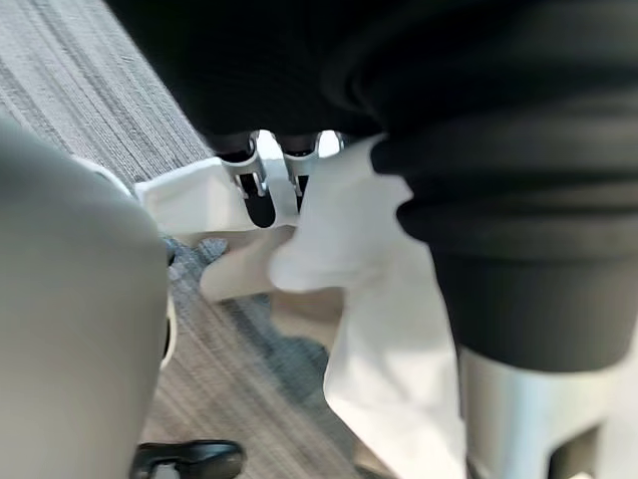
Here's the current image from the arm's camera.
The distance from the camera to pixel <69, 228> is 16cm.
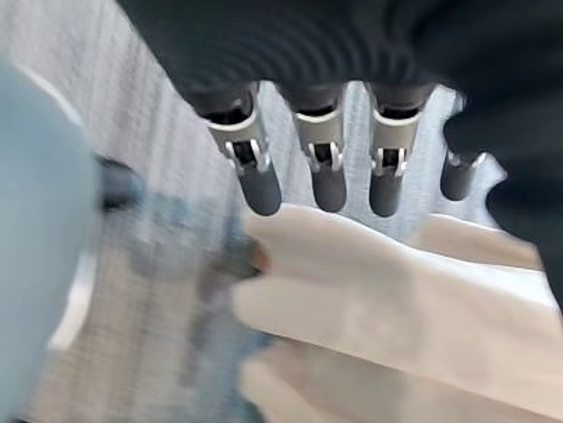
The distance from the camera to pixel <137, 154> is 57cm.
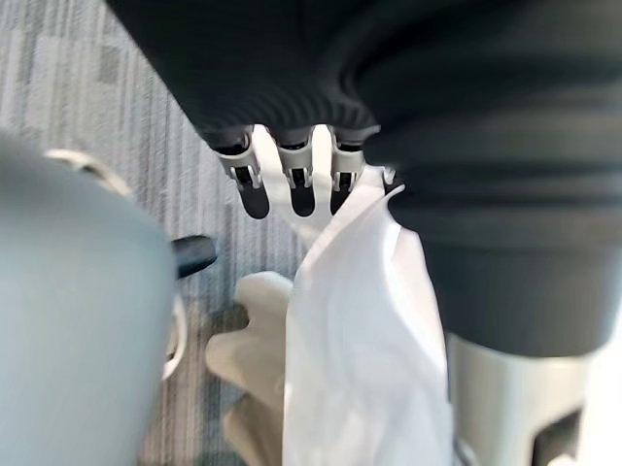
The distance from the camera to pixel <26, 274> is 14cm.
